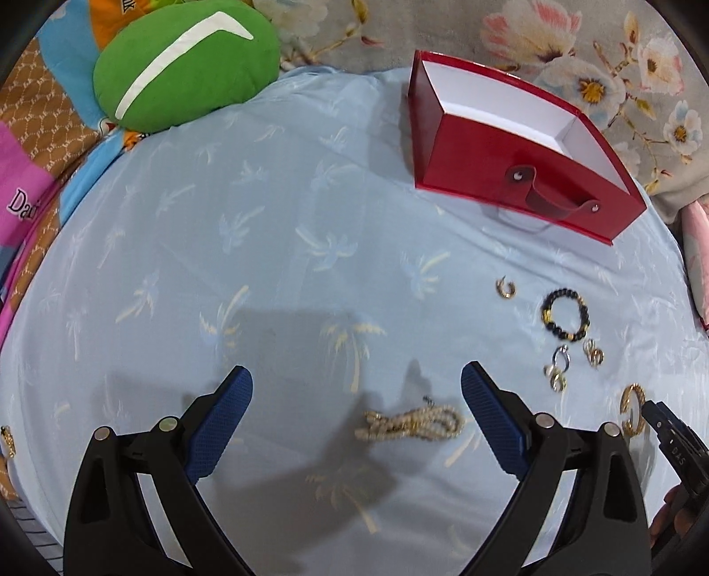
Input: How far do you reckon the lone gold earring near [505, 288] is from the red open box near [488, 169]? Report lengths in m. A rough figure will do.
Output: approximately 0.12 metres
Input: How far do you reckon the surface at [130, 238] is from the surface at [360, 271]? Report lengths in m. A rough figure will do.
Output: approximately 0.23 metres
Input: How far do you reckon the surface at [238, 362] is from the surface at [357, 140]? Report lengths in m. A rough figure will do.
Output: approximately 0.28 metres
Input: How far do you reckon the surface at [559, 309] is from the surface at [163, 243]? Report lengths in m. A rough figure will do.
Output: approximately 0.37 metres
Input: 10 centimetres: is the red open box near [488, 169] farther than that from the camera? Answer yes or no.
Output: yes
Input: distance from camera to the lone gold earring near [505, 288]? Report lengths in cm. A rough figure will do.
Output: approximately 21 centimetres
